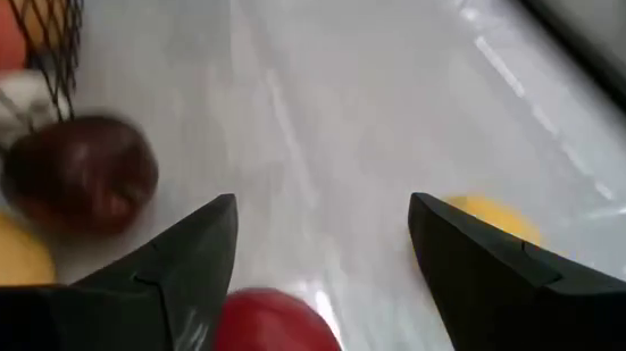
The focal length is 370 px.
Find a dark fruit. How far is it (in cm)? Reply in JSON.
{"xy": [78, 167], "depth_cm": 17.9}
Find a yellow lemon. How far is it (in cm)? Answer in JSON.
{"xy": [481, 207], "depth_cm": 20.8}
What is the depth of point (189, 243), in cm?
7.4
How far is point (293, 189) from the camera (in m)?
0.250
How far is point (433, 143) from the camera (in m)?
0.282
